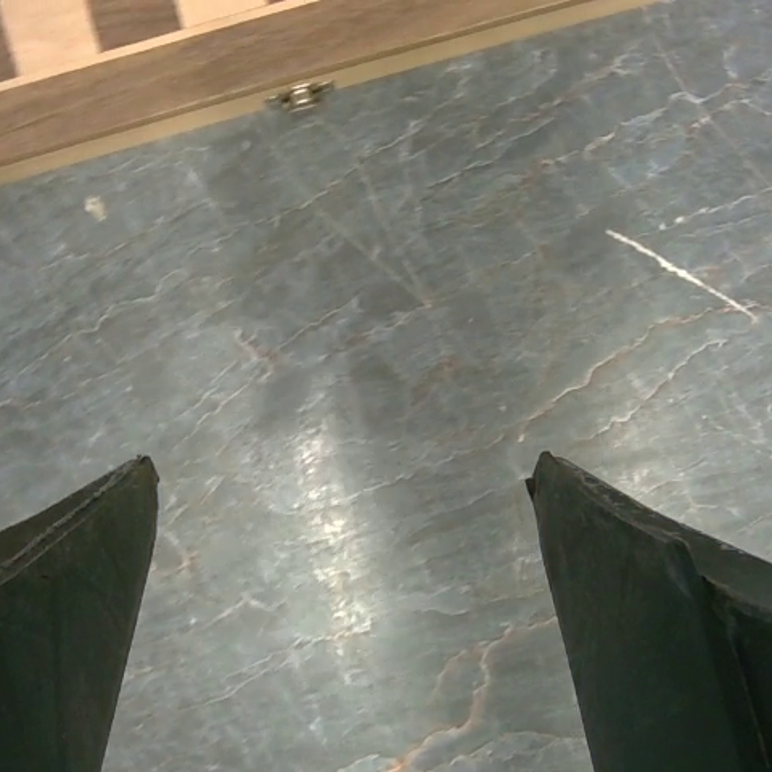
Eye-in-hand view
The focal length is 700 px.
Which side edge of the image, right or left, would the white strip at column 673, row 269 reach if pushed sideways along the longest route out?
Left.
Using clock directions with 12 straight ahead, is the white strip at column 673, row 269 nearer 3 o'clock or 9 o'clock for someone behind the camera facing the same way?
3 o'clock.
